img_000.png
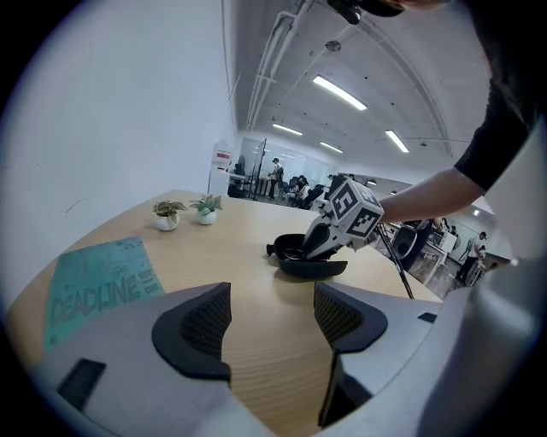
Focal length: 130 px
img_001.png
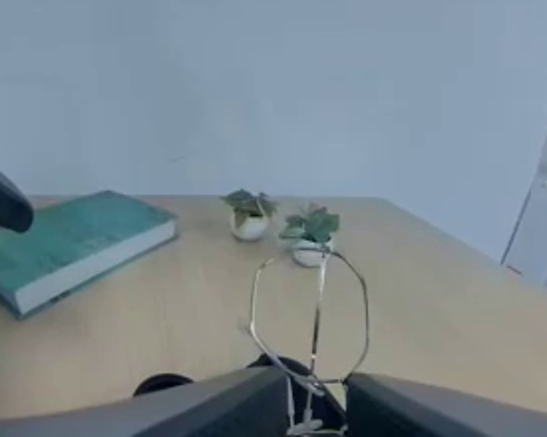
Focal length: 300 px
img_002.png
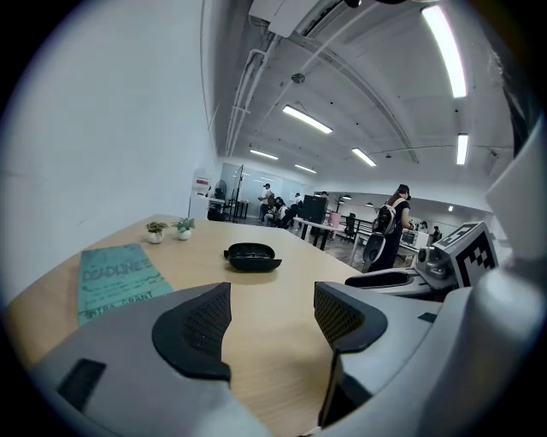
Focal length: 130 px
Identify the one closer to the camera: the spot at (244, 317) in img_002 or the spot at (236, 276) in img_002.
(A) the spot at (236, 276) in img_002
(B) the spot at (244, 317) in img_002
B
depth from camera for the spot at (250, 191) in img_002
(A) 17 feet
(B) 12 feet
A
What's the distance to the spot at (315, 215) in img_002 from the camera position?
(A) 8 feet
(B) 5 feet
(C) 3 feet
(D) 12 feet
A
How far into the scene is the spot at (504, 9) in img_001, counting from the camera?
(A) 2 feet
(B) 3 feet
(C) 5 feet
B
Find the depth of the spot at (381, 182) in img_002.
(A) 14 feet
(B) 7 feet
A
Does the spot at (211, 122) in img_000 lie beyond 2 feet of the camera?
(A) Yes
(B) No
A
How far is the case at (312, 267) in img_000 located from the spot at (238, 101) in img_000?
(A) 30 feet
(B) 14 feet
B
